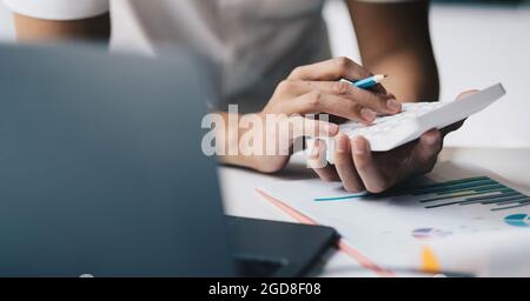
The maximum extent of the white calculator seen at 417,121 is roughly 170 millimeters.
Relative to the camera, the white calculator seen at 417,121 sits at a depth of 849 millimeters.
